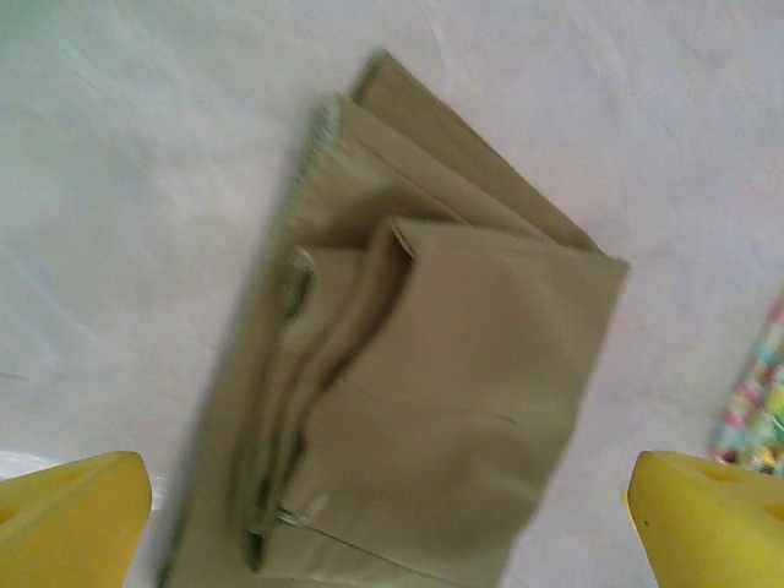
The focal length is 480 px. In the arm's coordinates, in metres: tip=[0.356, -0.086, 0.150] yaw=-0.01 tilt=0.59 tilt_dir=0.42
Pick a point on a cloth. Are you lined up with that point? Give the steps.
Cloth: at (390, 415)
Where the gripper would land: (225, 323)
Gap right in the picture ≈ 0.063 m
Gap up in the picture ≈ -0.047 m
Picture right, in the arm's axes = (cos(yaw), sin(yaw)) = (cos(-0.01), sin(-0.01)) = (1.000, -0.010)
Picture up, in the arm's axes = (-sin(yaw), cos(yaw)) = (0.010, 1.000)
Move = gap right × picture right + gap up × picture up = 0.063 × (1.000, -0.010) + (-0.047) × (0.010, 1.000) = (0.063, -0.048) m
New position = tip + move = (0.356, -0.086) + (0.063, -0.048) = (0.419, -0.134) m
Distance to move = √(0.063² + (-0.048)²) = 0.079 m
Lined up (within 0.02 m)? 0.079 ≥ 0.02, so no
